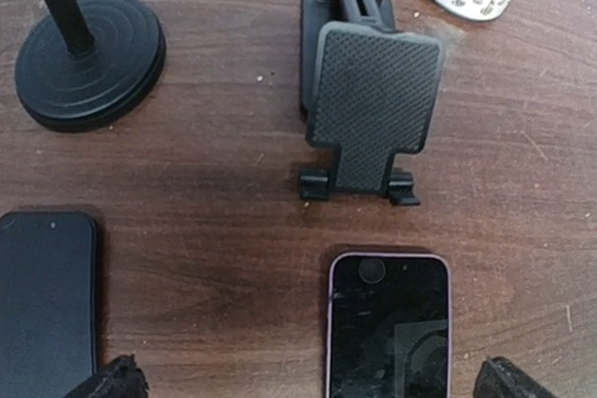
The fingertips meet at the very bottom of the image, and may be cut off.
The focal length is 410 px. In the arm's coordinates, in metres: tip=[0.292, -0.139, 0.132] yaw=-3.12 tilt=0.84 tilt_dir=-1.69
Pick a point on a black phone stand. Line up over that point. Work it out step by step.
Black phone stand: pixel (370, 74)
Where the gripper would land: (276, 361)
Error right in the image ≈ 0.039 m
Error up in the image ≈ 0.139 m
Image right, in the arm's axes = (cos(yaw), sin(yaw)) = (cos(-3.12), sin(-3.12)) = (-1.000, -0.022)
Image up, in the arm's axes = (-sin(yaw), cos(yaw)) = (0.022, -1.000)
Move = error right · image right + error up · image up = 0.039 · (-1.000, -0.022) + 0.139 · (0.022, -1.000) = (-0.036, -0.140) m
Goal = tip + move = (0.292, -0.139) + (-0.036, -0.140) = (0.256, -0.279) m
Distance to move = √((-0.036)² + (-0.140)²) = 0.145 m
Already lined up (within 0.02 m)? 0.145 ≥ 0.02, so no
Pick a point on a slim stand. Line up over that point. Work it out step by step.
Slim stand: pixel (92, 60)
Where the gripper would land: (276, 361)
Error right in the image ≈ -0.129 m
Error up in the image ≈ 0.172 m
Image right, in the arm's axes = (cos(yaw), sin(yaw)) = (cos(-3.12), sin(-3.12)) = (-1.000, -0.022)
Image up, in the arm's axes = (-sin(yaw), cos(yaw)) = (0.022, -1.000)
Move = error right · image right + error up · image up = -0.129 · (-1.000, -0.022) + 0.172 · (0.022, -1.000) = (0.133, -0.169) m
Goal = tip + move = (0.292, -0.139) + (0.133, -0.169) = (0.425, -0.308) m
Distance to move = √(0.133² + (-0.169)²) = 0.215 m
Already lined up (within 0.02 m)? 0.215 ≥ 0.02, so no
